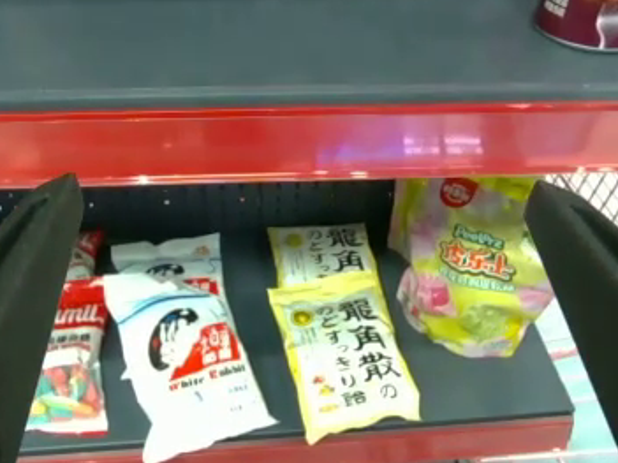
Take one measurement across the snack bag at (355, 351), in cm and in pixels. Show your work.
Real size ≈ 11.9 cm
Opposite edges: (291, 368), (395, 341)
Apparent size = √((395 - 291)² + (368 - 341)²) = 107 px
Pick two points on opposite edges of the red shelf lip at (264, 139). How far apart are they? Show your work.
Real size ≈ 3.8 cm
Opposite edges: (264, 106), (266, 180)
Apparent size = √((266 - 264)² + (180 - 106)²) = 74 px
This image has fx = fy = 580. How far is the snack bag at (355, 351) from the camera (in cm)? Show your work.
Distance from the camera = focal length · real size / apparent size = 580 · 11.9 / 107 = 64.5 cm
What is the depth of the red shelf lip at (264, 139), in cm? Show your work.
Distance from the camera = focal length · real size / apparent size = 580 · 3.8 / 74 = 29.8 cm
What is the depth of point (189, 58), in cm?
32.5
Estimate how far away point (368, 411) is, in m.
0.59
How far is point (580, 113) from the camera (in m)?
0.31
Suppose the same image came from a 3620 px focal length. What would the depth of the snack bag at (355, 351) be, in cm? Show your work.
Distance from the camera = focal length · real size / apparent size = 3620 · 11.9 / 107 = 402.6 cm
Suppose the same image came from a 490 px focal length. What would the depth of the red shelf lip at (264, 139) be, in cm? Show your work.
Distance from the camera = focal length · real size / apparent size = 490 · 3.8 / 74 = 25.2 cm
